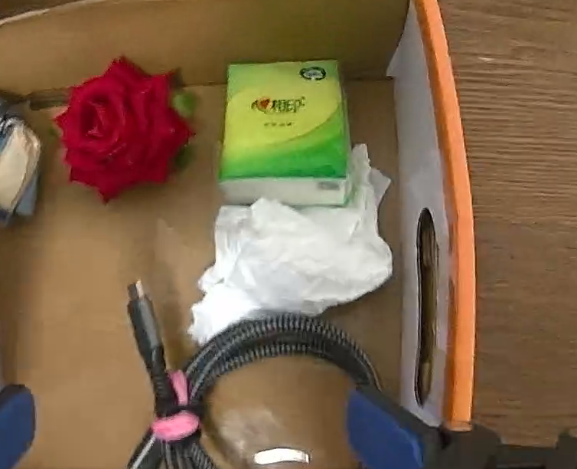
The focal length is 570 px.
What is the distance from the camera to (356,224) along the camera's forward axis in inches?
8.48

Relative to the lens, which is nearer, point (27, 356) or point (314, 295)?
point (314, 295)

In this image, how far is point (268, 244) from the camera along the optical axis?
0.691 ft

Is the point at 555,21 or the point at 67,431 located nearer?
the point at 67,431

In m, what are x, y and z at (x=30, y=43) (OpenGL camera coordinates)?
(-0.111, 0.086, -0.223)

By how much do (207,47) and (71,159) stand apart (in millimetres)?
77

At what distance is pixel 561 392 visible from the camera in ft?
0.710

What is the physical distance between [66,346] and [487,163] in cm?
20.6

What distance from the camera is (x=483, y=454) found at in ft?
0.277

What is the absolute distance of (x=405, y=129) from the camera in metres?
0.231

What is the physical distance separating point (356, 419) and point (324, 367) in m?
0.097

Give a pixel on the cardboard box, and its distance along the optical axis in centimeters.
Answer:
(444, 135), 17.7 centimeters

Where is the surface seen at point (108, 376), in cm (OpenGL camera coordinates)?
(-7.6, -6.1, -23.0)

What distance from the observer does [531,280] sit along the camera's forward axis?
23.0cm

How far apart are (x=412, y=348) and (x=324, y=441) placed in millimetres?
52

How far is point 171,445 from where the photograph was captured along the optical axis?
7.99 inches

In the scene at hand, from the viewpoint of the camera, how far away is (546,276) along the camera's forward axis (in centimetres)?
23.0

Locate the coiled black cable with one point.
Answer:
[265, 421]
